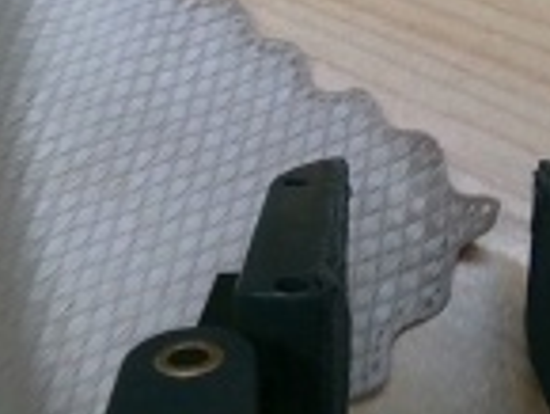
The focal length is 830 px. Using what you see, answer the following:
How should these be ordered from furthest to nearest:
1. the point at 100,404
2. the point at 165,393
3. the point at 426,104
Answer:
the point at 426,104 > the point at 100,404 > the point at 165,393

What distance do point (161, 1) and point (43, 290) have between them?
0.169 feet

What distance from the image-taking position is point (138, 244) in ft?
0.394

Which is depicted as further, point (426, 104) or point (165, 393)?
point (426, 104)

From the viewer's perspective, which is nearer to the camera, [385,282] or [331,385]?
[331,385]

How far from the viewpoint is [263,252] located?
7.9 cm

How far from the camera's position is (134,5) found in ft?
0.459

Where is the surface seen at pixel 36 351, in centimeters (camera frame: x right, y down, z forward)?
(-2.9, 1.8, 10.7)

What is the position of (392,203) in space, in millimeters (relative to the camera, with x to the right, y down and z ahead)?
(15, 0, 103)

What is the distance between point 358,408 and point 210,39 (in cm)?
6.3

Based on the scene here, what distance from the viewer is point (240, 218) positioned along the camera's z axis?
105 millimetres

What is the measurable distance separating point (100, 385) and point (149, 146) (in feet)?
0.140

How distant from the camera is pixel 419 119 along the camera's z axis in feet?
0.407

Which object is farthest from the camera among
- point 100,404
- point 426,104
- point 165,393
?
point 426,104

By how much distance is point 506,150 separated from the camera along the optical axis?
120mm

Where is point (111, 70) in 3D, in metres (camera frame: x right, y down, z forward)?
(-0.025, -0.022, 0.135)

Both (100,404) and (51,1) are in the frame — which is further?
(51,1)

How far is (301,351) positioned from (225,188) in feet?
0.151

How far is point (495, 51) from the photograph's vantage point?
12.7 centimetres

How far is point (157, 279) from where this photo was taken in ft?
0.349

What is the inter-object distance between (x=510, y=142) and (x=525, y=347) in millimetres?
31

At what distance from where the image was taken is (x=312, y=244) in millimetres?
80
